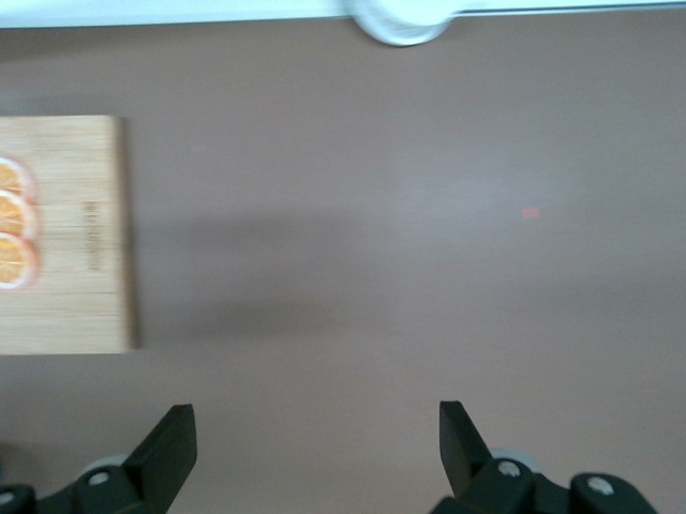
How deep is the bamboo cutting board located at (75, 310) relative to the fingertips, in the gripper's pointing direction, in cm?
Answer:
Approximately 25 centimetres.
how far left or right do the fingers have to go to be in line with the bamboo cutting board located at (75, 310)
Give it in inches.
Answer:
Left by 10 inches.
